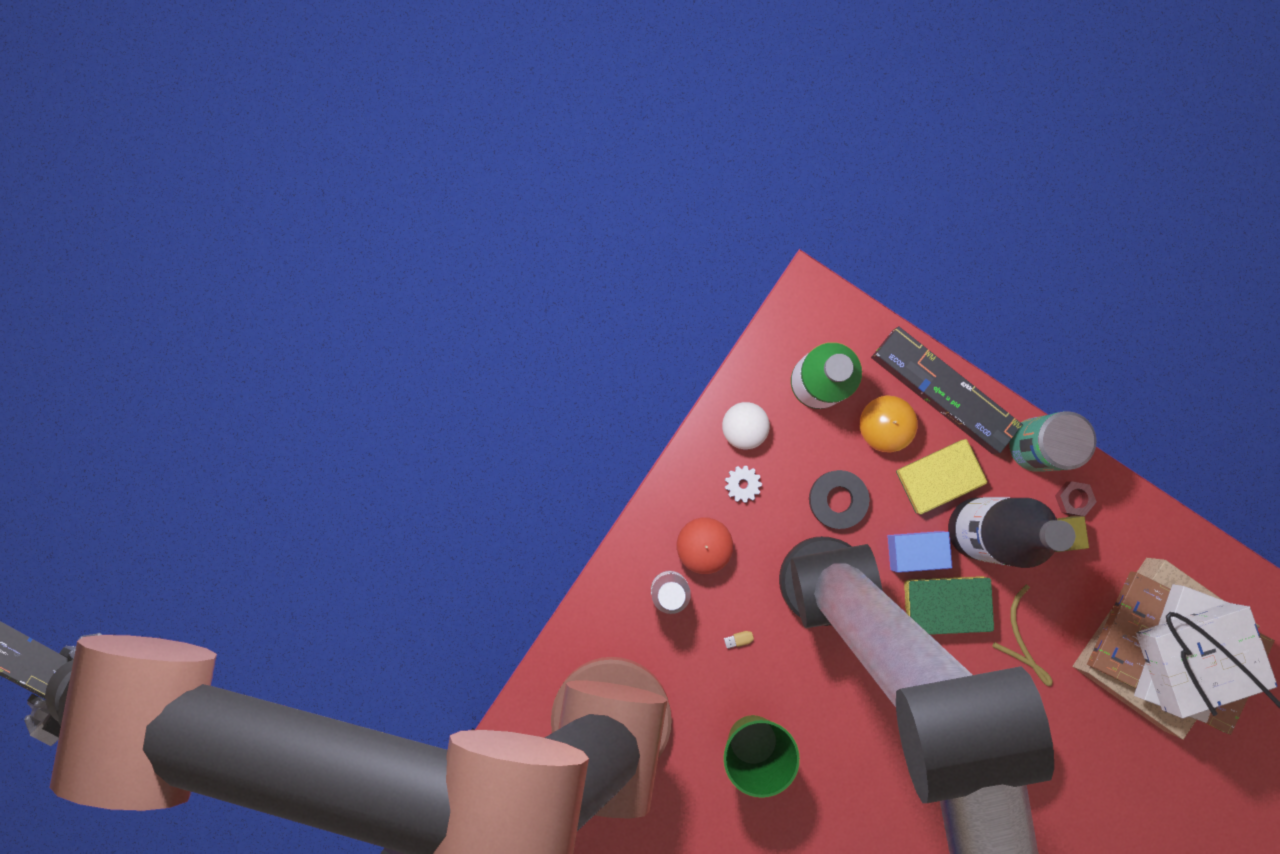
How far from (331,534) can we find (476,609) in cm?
28.5

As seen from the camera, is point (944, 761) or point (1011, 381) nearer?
point (944, 761)

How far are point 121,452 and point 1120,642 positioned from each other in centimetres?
165.7

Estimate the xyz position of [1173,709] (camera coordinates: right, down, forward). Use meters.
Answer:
(0.586, 0.310, 1.393)

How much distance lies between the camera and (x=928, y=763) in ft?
2.798

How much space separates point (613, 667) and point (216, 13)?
1.463m

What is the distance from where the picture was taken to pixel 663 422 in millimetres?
2221

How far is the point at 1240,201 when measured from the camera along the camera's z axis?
2.242m

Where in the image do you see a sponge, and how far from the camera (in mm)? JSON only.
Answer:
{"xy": [941, 476], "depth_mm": 1530}

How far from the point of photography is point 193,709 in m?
1.007

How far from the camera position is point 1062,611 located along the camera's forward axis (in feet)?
5.071

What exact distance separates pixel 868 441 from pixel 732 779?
16.75 inches

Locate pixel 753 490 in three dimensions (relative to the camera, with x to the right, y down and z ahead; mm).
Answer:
(138, 77, 1541)

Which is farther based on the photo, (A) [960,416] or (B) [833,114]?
(B) [833,114]

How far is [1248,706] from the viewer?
153.9cm

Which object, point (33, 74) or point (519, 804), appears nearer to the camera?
point (519, 804)

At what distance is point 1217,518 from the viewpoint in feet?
7.254

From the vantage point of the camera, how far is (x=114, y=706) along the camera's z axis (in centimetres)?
99.5
